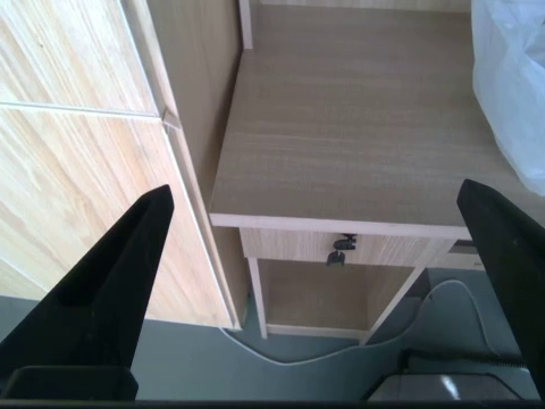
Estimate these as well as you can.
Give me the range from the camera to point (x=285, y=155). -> ~50.2 centimetres.
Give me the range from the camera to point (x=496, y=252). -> ~10.5 centimetres.
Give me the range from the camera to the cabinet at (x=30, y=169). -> ~49.5 centimetres.
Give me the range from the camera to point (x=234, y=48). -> ~60.8 centimetres.
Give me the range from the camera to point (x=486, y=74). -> ~43.8 centimetres.
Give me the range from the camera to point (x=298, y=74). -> ~59.7 centimetres.
